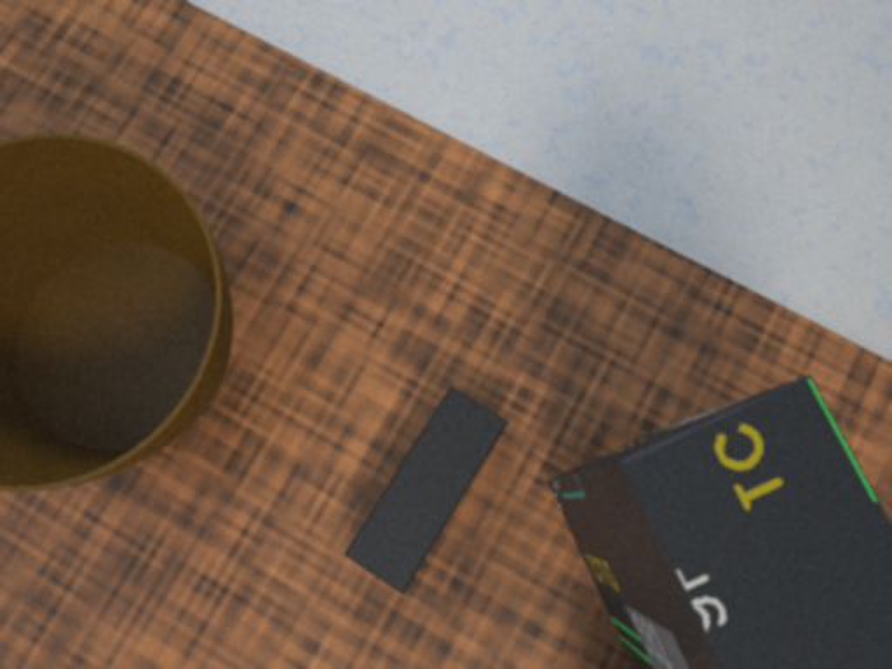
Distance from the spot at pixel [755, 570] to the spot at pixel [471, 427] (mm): 137
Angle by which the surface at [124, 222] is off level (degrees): 73
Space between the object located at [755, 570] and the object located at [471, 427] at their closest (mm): 23
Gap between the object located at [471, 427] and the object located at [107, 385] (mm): 67
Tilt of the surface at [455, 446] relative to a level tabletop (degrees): 0
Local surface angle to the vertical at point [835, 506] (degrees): 90
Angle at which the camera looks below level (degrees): 78
